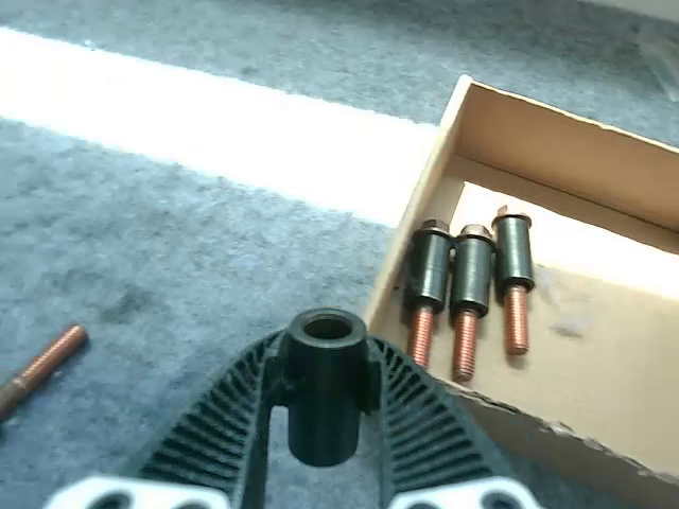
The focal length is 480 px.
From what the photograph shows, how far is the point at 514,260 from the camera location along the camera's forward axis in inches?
8.79

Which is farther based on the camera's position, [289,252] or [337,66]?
[337,66]

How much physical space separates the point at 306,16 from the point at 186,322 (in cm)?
24.2

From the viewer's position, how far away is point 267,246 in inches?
9.21

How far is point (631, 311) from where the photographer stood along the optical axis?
0.234m

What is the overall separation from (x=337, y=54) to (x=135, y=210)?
0.171 m

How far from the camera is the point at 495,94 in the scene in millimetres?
241

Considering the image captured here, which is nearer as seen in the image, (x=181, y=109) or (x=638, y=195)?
(x=638, y=195)

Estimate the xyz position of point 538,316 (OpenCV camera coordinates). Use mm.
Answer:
(89, 29, 228)

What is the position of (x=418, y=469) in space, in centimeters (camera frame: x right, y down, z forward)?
(1.1, 3.7, 8.2)

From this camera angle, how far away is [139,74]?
290mm

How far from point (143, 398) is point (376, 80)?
23.1 centimetres

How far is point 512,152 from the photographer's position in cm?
26.4

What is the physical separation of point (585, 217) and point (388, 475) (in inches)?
8.90

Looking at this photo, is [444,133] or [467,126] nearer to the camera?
[444,133]

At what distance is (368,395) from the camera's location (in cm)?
11.6

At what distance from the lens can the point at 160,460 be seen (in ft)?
0.264
